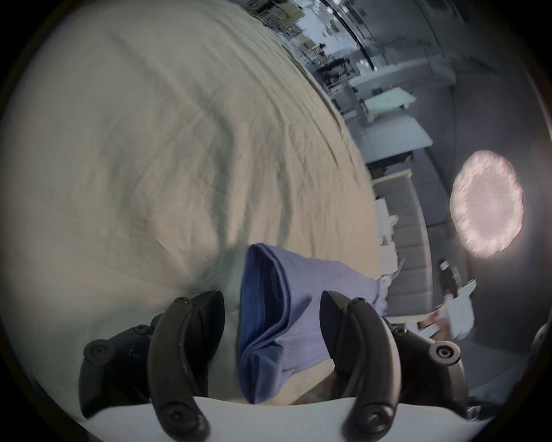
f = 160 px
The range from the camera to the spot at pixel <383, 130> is two thousand six hundred sixty-two millimetres.
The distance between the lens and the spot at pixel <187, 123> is one hundred two millimetres.
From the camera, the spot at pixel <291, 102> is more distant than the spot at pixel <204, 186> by one hundred sixty-two millimetres.
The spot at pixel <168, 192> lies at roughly eighty-seven millimetres from the camera.
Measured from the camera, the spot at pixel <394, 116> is two thousand five hundred eighty-six millimetres away.
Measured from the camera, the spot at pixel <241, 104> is one hundred fifty-five millimetres away.
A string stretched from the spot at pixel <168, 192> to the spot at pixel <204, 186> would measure twenty-eight millimetres.
